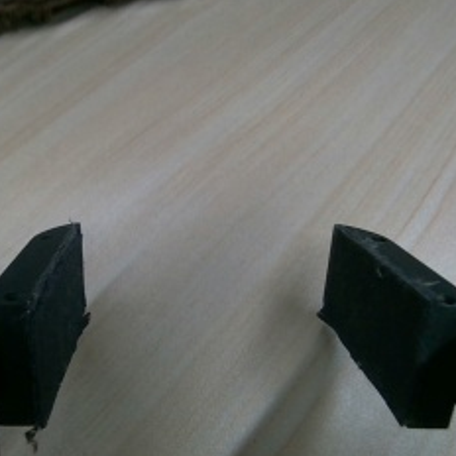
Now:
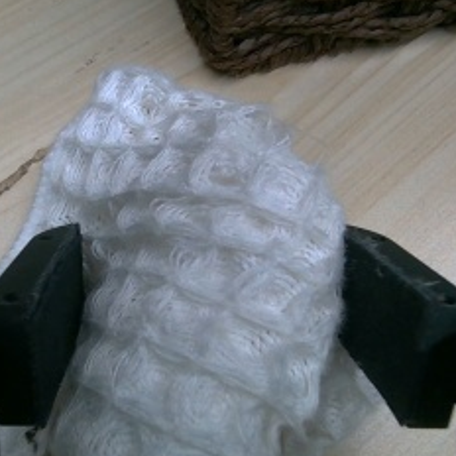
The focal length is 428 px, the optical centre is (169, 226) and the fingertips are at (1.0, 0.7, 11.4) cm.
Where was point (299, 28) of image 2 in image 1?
out of view
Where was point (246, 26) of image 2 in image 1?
out of view
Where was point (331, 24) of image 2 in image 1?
out of view
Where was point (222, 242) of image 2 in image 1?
out of view
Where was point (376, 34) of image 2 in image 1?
[12, 8]
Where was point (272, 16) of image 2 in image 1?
out of view
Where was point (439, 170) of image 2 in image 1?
[78, 118]
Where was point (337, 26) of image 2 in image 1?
out of view
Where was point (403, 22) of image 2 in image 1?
out of view
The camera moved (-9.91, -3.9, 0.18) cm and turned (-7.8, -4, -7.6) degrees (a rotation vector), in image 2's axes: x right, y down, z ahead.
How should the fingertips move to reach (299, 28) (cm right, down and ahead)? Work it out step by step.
Same point in image 1: out of view, so can't triangulate
Depth by eye ≈ 12.8 cm
Right of the camera = (x - centre x) × depth / focal length = (299 - 169) × 12.8 / 428 = 3.9 cm
Down from the camera = (y - centre y) × depth / focal length = (28 - 226) × 12.8 / 428 = -5.9 cm
Offset = (right, down, depth) - fingertips = (3.9, -5.9, 12.8) - (1.0, 0.7, 11.4) = (2.9, -6.6, 1.4) cm
Between the fingers? no
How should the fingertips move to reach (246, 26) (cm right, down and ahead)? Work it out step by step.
Same point in image 1: out of view, so can't triangulate
Depth by eye ≈ 12.3 cm
Right of the camera = (x - centre x) × depth / focal length = (246 - 169) × 12.3 / 428 = 2.2 cm
Down from the camera = (y - centre y) × depth / focal length = (26 - 226) × 12.3 / 428 = -5.7 cm
Offset = (right, down, depth) - fingertips = (2.2, -5.7, 12.3) - (1.0, 0.7, 11.4) = (1.2, -6.4, 0.9) cm
Between the fingers? no
